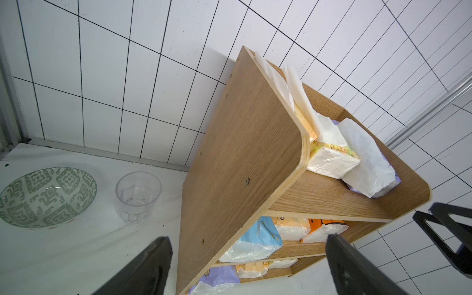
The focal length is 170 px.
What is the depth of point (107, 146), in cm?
46.8
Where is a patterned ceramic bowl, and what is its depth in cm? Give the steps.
Pixel: (53, 194)
Endpoints: (48, 168), (48, 226)
Apparent size = 226 - 168 = 58 px
Actual size ≈ 10.3 cm
Depth = focal length · actual size / apparent size = 170 · 10.3 / 58 = 30.2 cm
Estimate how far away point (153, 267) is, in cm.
7.9
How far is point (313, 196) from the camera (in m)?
0.223
